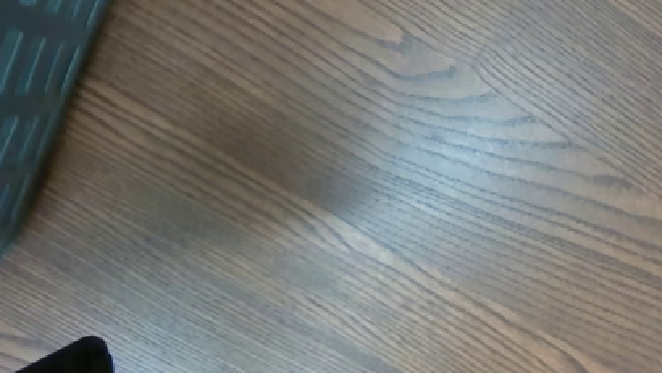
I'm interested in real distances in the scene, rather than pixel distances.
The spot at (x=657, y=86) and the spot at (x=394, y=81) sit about 0.180 m from each other.
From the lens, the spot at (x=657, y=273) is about 0.350 m away.
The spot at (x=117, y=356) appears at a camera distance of 0.347 m.
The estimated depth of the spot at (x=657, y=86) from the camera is 0.333 m.
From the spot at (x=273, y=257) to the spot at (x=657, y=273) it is 0.268 m.
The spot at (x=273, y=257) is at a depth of 0.341 m.
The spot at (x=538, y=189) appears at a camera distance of 0.340 m.
